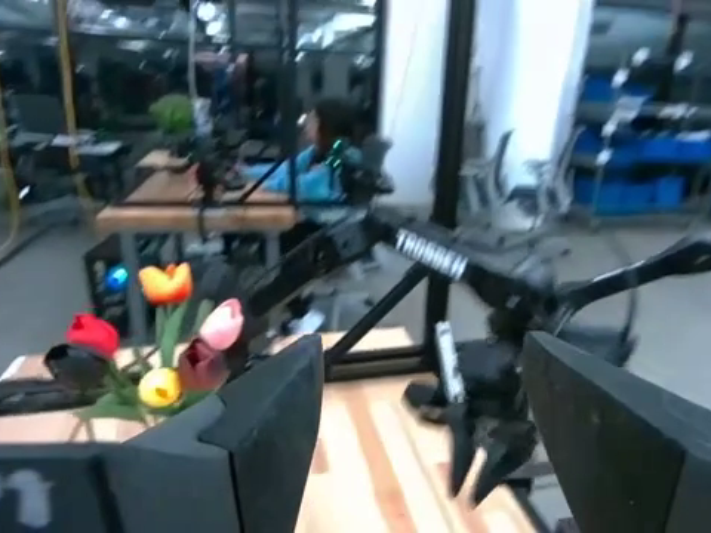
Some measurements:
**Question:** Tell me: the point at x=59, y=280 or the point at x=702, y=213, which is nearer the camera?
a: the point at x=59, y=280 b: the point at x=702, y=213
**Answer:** a

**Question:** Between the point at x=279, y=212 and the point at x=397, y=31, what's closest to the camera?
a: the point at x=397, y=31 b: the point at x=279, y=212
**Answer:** b

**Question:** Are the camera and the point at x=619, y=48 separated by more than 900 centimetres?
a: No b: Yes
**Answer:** a

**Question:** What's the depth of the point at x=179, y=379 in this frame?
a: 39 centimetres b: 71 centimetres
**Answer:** a

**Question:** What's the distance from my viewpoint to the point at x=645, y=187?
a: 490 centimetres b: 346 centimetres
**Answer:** a

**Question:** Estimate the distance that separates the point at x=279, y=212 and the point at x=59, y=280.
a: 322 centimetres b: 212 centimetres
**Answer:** b

